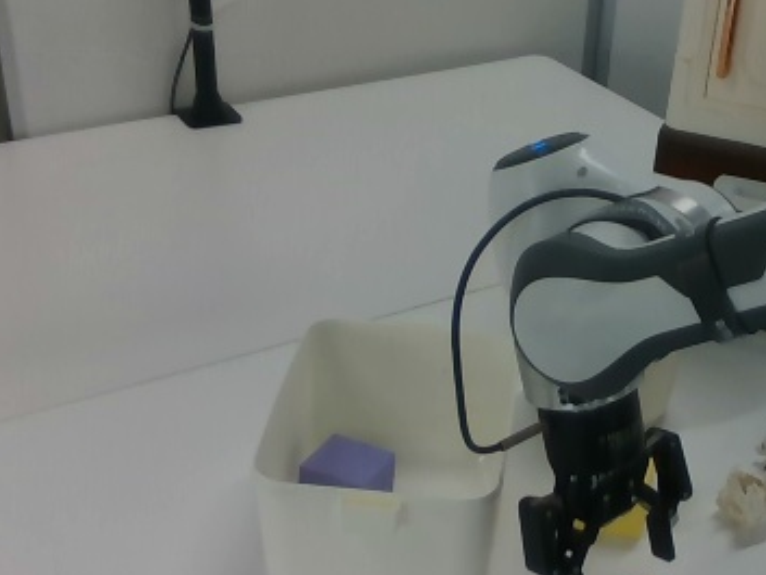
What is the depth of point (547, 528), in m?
0.939
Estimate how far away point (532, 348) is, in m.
0.774
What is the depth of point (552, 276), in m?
0.756
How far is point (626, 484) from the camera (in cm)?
97.3
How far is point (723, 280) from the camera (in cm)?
70.3
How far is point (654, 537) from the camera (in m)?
1.038
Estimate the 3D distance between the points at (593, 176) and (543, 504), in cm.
24.0
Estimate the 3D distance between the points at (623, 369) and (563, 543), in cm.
25.4
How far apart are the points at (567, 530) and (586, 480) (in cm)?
4.4
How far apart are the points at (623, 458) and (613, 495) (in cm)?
3.9
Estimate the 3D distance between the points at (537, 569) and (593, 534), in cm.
4.8
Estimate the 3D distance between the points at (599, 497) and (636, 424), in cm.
6.2
